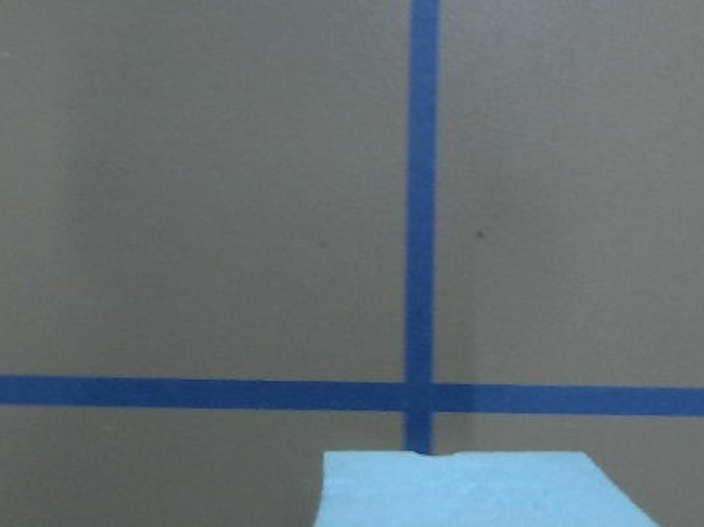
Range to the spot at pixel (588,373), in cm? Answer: 25.8 centimeters
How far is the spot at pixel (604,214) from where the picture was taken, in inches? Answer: 10.1 inches
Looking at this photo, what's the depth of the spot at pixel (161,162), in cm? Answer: 25.9 centimeters
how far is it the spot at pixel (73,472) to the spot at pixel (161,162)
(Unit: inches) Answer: 4.2 inches
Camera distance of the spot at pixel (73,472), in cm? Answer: 26.2 centimeters
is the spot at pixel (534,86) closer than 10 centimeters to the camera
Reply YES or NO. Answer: NO
